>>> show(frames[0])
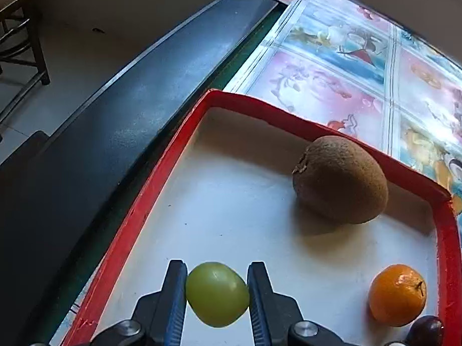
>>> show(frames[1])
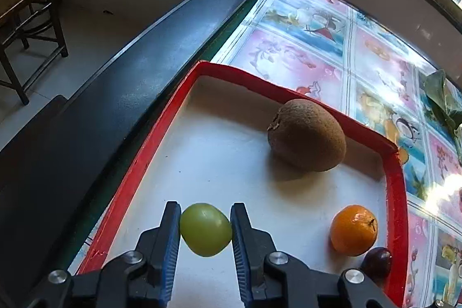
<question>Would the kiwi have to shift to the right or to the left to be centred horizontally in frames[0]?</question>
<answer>left</answer>
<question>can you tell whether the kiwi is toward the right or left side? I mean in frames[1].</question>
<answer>right</answer>
